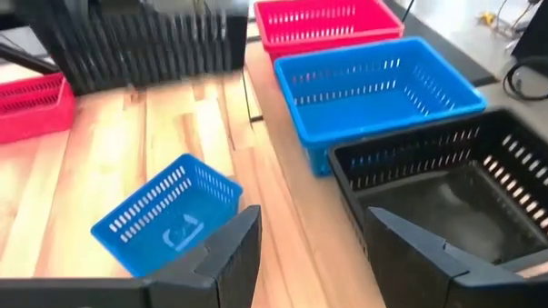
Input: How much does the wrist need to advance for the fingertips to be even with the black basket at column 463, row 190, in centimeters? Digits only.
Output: 12.4
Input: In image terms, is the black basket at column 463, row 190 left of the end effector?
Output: no
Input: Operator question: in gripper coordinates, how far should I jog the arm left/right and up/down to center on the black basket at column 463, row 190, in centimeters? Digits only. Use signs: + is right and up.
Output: 13.4, -4.9
